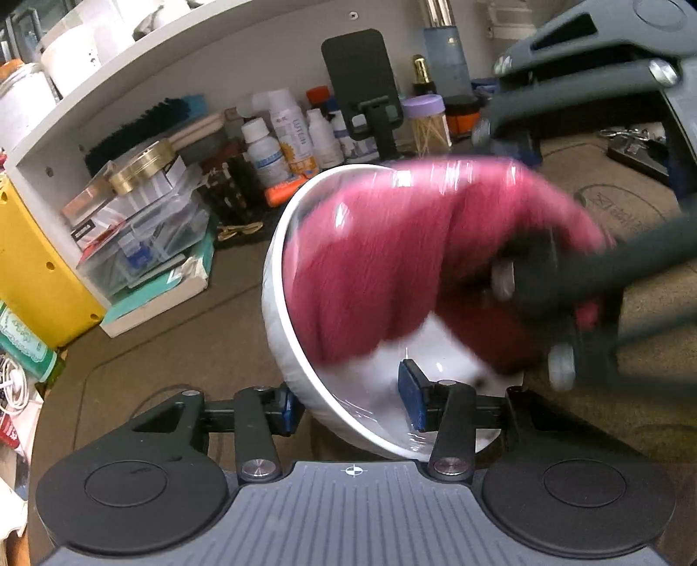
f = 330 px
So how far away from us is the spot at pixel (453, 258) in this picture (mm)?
That's 85 millimeters.
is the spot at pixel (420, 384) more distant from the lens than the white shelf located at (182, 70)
No.
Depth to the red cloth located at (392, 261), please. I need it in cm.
Approximately 8.6 centimeters.
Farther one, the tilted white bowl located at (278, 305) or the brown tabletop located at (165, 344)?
It would be the brown tabletop.
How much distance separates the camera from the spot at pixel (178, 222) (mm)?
It's 289 millimeters away.
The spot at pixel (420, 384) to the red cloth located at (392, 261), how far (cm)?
4.9 centimeters or so.
